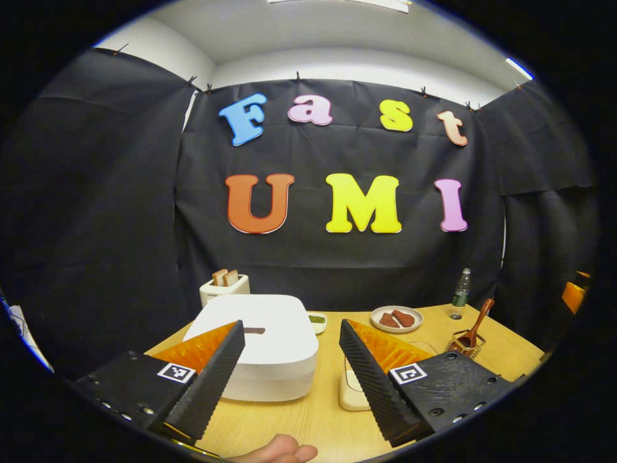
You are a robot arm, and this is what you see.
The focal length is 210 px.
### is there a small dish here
yes

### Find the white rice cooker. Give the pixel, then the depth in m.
(276, 359), 0.220 m

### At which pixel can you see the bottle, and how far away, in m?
(461, 294), 0.573 m

